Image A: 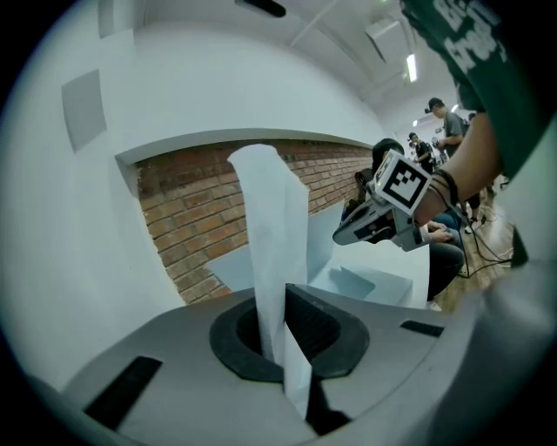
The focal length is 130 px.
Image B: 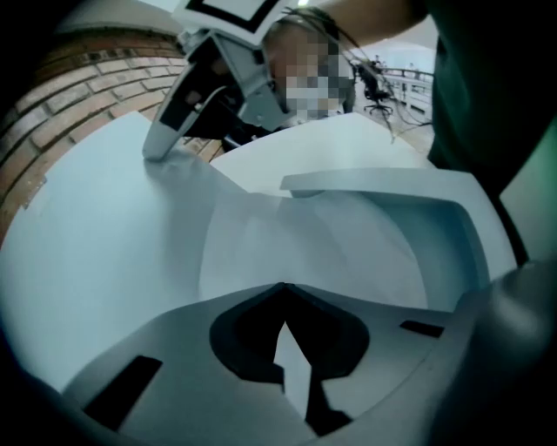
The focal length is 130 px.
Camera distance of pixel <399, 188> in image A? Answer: Approximately 13.2 cm.
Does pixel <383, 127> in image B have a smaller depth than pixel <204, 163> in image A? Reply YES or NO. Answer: YES.
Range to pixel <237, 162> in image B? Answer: Approximately 37.0 cm.
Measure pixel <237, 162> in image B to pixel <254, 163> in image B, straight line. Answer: Approximately 8.7 cm.
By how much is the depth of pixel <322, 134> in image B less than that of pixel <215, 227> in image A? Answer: 23.5 cm.
